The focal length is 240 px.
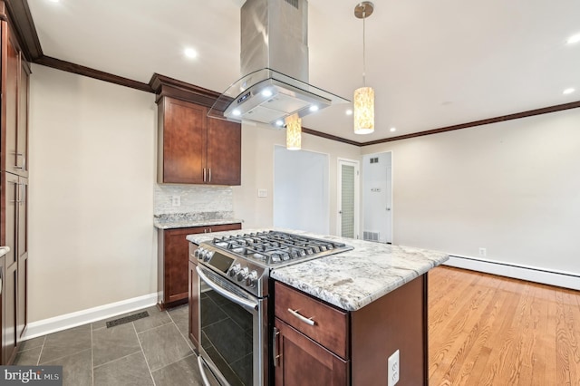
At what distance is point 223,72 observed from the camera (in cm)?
252

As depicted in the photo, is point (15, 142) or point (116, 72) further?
point (116, 72)

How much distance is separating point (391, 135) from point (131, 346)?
206 inches

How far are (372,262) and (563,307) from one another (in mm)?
3227

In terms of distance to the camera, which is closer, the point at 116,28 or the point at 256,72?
the point at 256,72

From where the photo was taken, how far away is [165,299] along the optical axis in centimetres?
258

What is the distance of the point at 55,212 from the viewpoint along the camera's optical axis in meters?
2.29

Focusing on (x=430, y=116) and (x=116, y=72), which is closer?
(x=116, y=72)

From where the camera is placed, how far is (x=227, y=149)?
3174mm

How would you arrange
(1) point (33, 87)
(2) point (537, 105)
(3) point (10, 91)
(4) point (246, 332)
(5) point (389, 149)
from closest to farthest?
(4) point (246, 332), (3) point (10, 91), (1) point (33, 87), (2) point (537, 105), (5) point (389, 149)

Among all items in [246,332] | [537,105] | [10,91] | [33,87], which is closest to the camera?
[246,332]

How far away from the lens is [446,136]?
4473 mm

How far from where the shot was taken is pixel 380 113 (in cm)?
379

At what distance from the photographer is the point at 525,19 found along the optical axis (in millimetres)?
1757

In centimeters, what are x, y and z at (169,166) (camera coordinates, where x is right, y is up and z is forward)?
(-133, 29, 269)

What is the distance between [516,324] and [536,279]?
175 cm

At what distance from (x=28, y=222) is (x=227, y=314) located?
2.15m

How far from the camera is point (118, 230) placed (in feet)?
8.58

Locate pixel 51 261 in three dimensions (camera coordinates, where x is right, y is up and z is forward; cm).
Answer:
(-223, -64, 228)

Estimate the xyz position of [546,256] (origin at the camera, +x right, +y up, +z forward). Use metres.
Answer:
(3.65, -0.91, 3.48)

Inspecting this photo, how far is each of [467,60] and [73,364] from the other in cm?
415

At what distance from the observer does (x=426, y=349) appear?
4.55 feet

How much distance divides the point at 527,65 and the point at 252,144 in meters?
3.26
